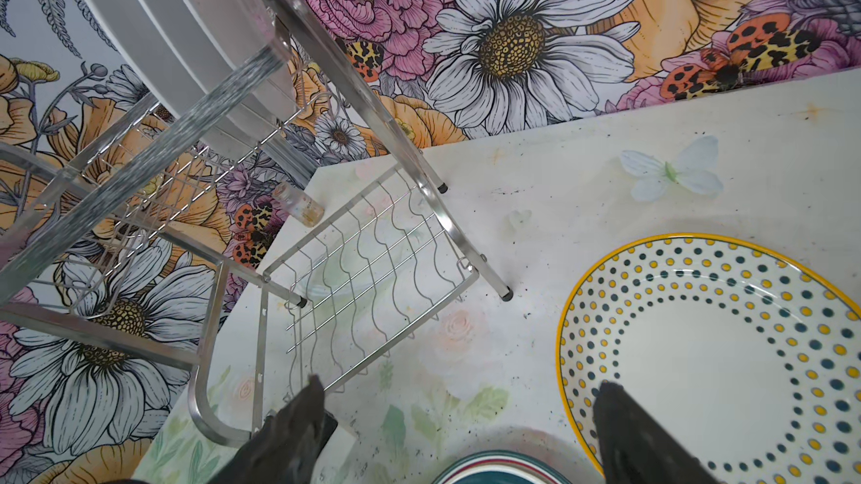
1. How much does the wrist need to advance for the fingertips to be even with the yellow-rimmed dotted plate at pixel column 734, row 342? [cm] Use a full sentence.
The approach-axis offset between the TCP and the yellow-rimmed dotted plate at pixel column 734, row 342 is 13.3 centimetres.
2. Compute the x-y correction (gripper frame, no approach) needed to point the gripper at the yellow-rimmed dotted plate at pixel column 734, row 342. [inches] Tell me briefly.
Go 8.7 inches to the right and 4.7 inches down.
